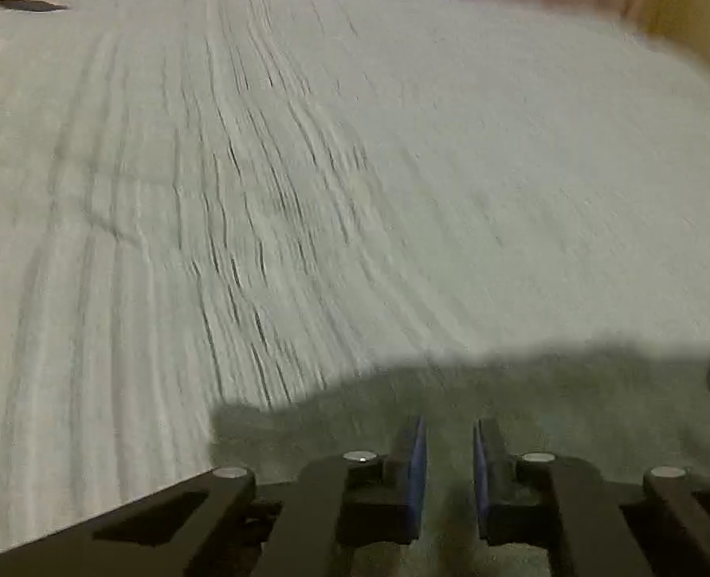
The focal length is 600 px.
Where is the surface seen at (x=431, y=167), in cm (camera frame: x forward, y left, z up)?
(43.2, -5.5, 8.9)

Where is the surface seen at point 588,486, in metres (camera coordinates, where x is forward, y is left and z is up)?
(0.086, -0.036, -0.032)

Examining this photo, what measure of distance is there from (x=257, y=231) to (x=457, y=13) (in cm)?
90.6

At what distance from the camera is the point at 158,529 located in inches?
3.22

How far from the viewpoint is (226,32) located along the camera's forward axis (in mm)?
646

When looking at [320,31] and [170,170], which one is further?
[320,31]

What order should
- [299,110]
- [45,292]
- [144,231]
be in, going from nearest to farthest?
[45,292] → [144,231] → [299,110]

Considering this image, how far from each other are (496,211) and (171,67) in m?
0.34

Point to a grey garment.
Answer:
[590,400]

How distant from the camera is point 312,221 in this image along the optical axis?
340mm

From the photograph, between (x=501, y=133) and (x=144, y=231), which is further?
(x=501, y=133)

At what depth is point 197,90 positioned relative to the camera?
47.6 cm

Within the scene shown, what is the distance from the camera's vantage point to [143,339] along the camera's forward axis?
0.23 metres

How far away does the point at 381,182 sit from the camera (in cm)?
39.6

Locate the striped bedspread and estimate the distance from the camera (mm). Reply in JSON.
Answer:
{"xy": [224, 175], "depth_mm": 363}

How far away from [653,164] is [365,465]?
574 millimetres

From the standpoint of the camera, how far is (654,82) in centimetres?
89.3

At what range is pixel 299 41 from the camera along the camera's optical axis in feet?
2.16

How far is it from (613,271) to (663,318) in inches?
1.99
